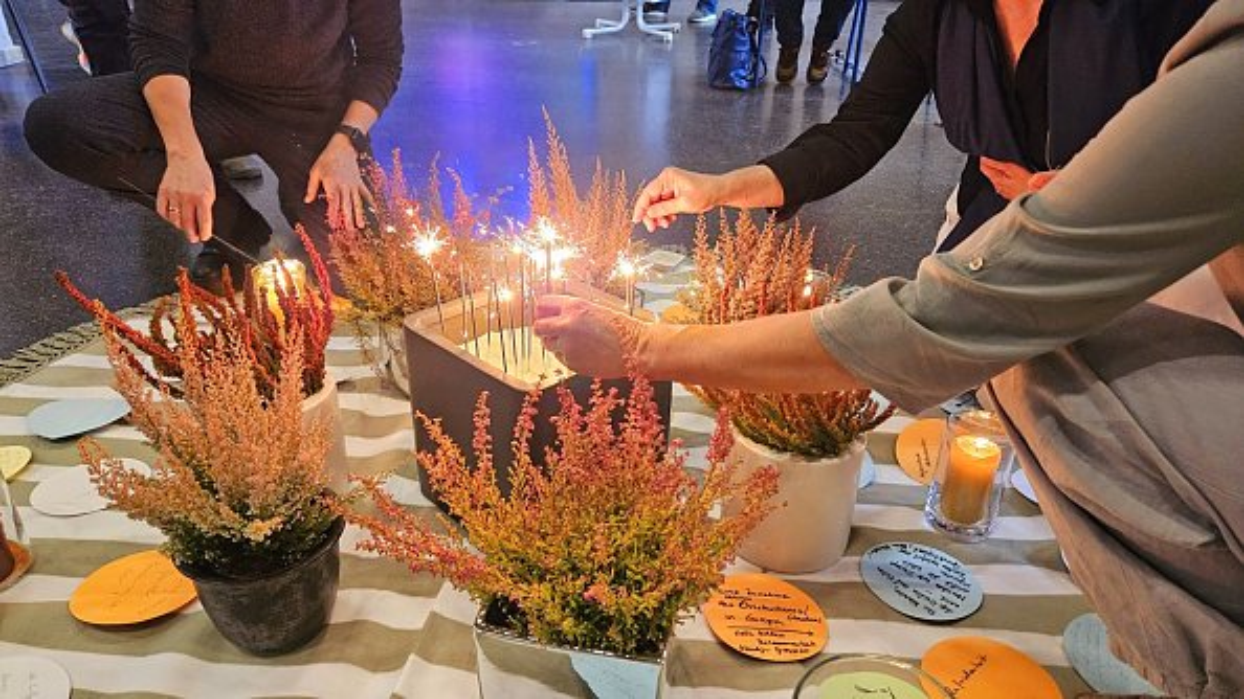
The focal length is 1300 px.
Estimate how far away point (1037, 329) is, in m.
1.007
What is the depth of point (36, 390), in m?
1.602
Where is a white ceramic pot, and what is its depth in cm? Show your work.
Position in the image: (801, 507)
Edges: (790, 572), (809, 459)
Size in pixels = √((809 - 790)² + (572 - 459)²) = 115 px
Real size ≈ 11.0 cm
Distance = focal length · real size / size in pixels = 1300 · 11.0 / 115 = 124.3 cm
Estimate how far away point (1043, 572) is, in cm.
129.8
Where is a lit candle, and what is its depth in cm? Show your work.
Position in the image: (970, 478)
Edges: (960, 522), (979, 438)
Size in pixels = √((979 - 960)² + (522 - 438)²) = 86 px
Real size ≈ 8.7 cm
Distance = focal length · real size / size in pixels = 1300 · 8.7 / 86 = 131.5 cm
